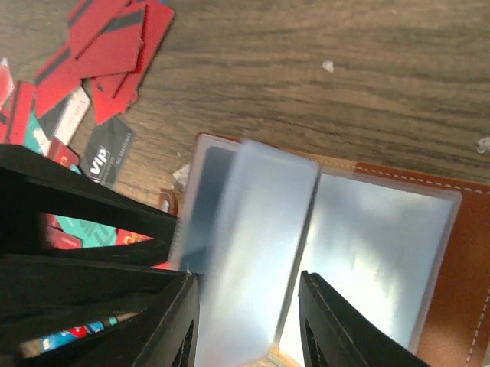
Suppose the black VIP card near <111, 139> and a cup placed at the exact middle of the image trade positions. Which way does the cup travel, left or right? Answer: left
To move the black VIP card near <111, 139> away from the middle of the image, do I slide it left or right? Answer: left
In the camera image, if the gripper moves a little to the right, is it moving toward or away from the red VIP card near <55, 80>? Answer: away from
